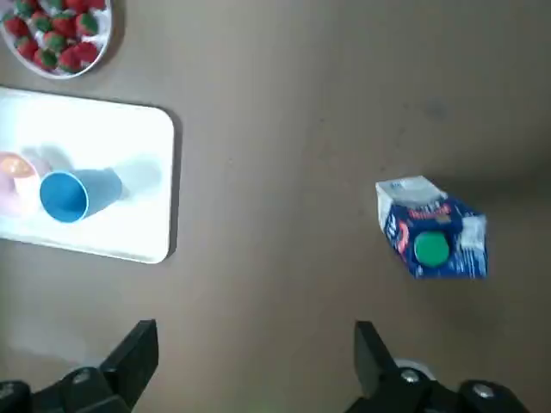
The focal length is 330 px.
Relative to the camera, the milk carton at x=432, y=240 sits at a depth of 0.34 m.
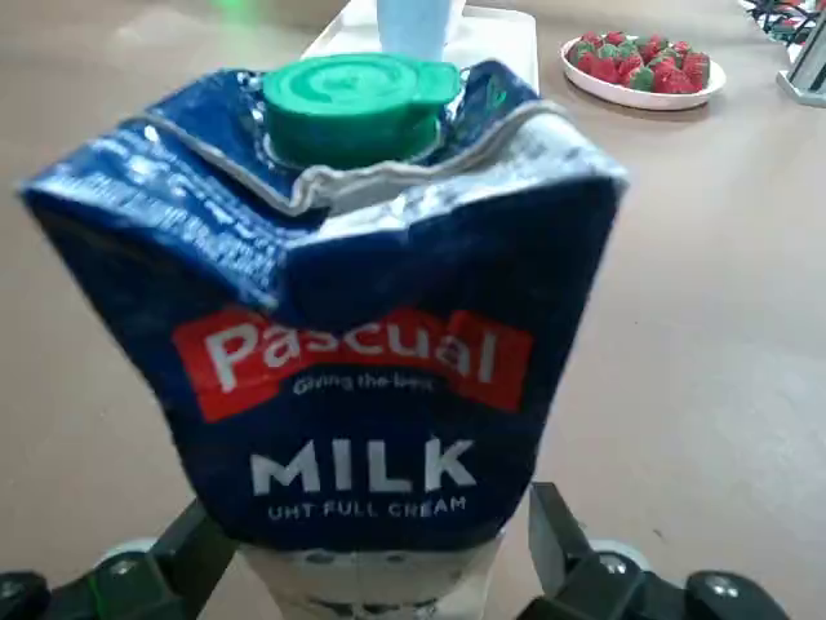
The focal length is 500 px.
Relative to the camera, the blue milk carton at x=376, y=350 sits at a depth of 0.08 m.
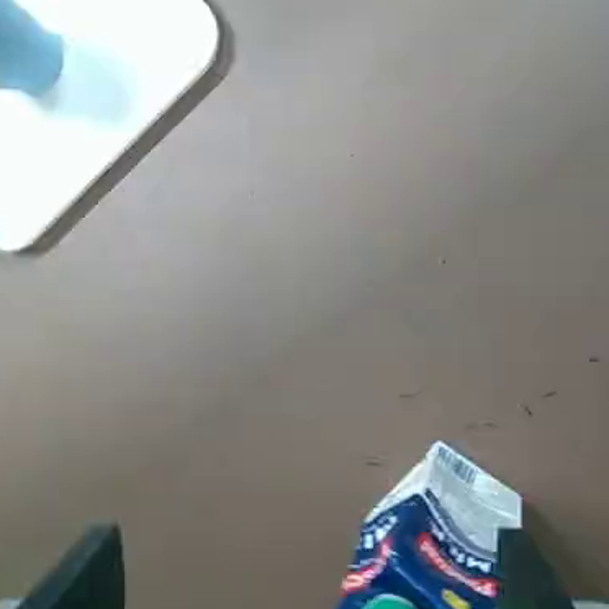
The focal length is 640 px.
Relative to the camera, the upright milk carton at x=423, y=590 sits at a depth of 0.27 m.
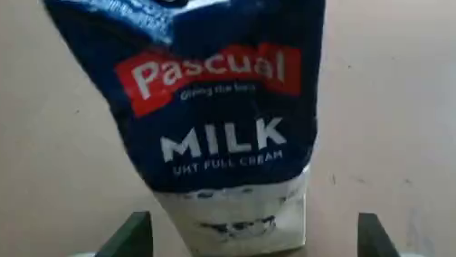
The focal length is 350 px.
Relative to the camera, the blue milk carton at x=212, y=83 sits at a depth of 0.11 m.
